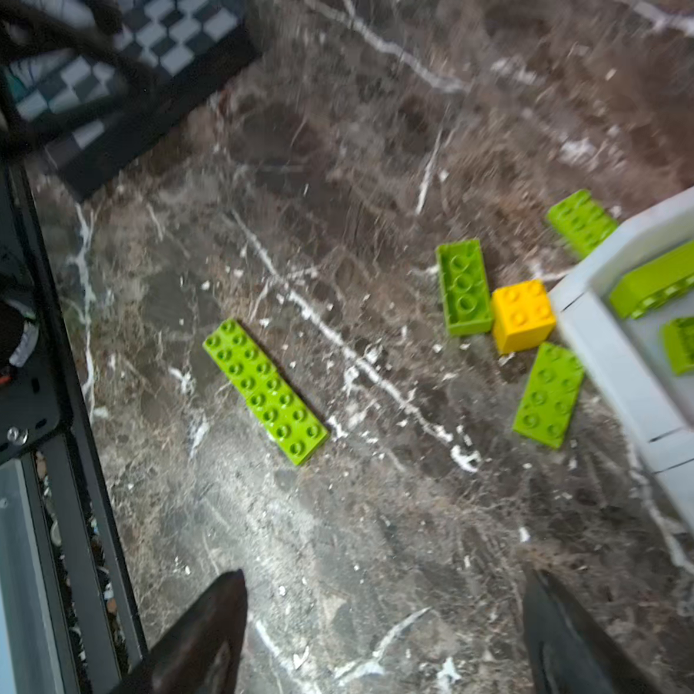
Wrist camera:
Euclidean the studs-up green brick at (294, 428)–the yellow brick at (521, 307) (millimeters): 177
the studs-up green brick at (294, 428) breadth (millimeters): 32
